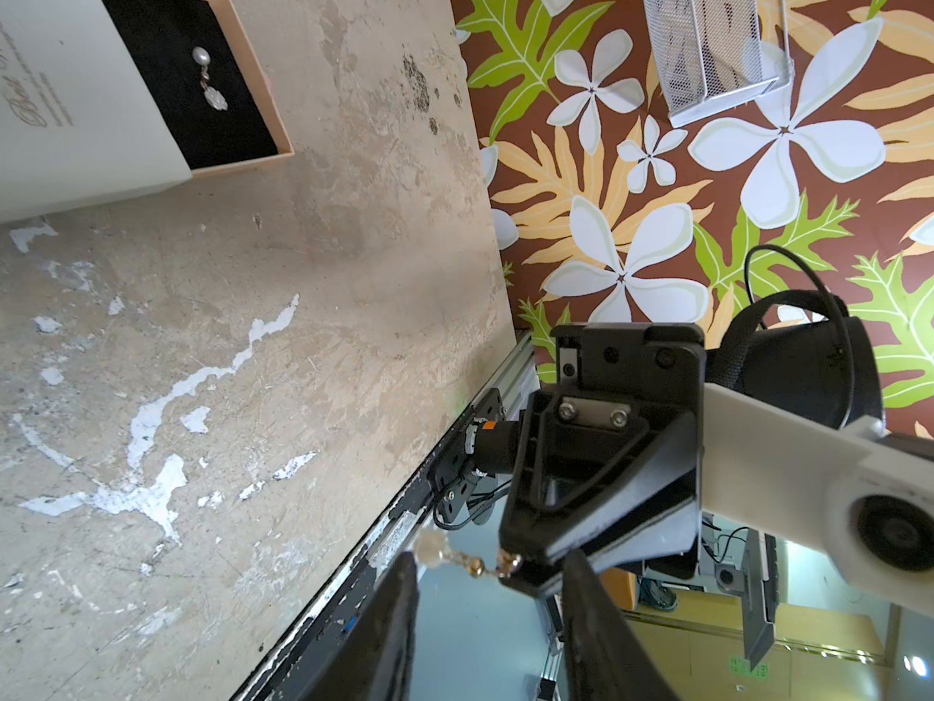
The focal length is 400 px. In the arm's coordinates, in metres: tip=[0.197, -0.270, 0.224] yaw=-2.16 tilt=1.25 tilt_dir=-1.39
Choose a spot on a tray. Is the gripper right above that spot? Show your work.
Tray: at (220, 141)
Where the gripper would land: (73, 521)
Offset right in the image ≈ 0.016 m
Offset up in the image ≈ 0.195 m
Image right, in the arm's axes = (cos(yaw), sin(yaw)) = (cos(-2.16), sin(-2.16)) = (-0.556, -0.831)
Image up, in the arm's axes = (-sin(yaw), cos(yaw)) = (0.831, -0.556)
Move = offset right × image right + offset up × image up = 0.016 × (-0.556, -0.831) + 0.195 × (0.831, -0.556) = (0.153, -0.122) m
Goal = tip + move = (0.197, -0.270) + (0.153, -0.122) = (0.350, -0.392) m
Length of the move = √(0.153² + (-0.122)²) = 0.196 m
Lined up (within 0.02 m)? 0.196 ≥ 0.02, so no
